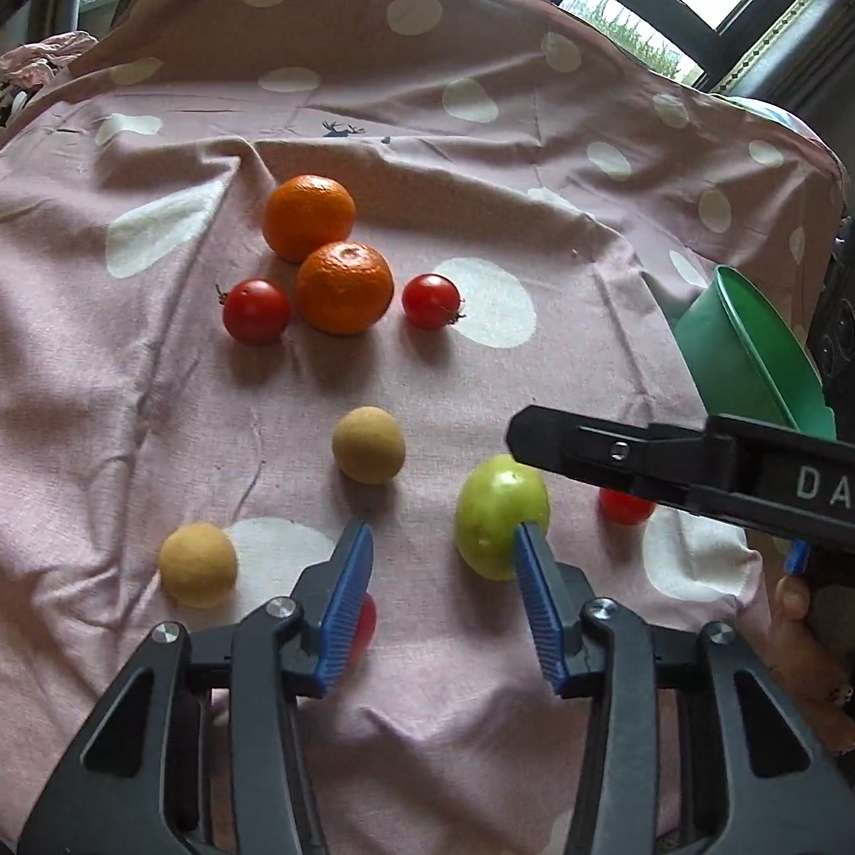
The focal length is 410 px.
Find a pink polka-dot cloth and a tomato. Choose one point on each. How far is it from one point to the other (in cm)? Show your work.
Pink polka-dot cloth: at (501, 149), depth ≈ 31.7 cm
Tomato: at (432, 304), depth ≈ 18.3 cm
Offset across the image ≈ 21.8 cm
Depth offset = 31.7 − 18.3 = 13.4 cm
Total distance = √(offset across the image² + depth offset²) = √(21.8² + 13.4²) = 25.6 cm
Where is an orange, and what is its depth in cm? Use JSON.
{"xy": [311, 212], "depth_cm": 15.9}
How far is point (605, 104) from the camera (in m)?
0.392
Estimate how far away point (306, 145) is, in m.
0.189
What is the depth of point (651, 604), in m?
0.159
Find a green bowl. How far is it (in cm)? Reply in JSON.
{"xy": [750, 369], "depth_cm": 18.0}
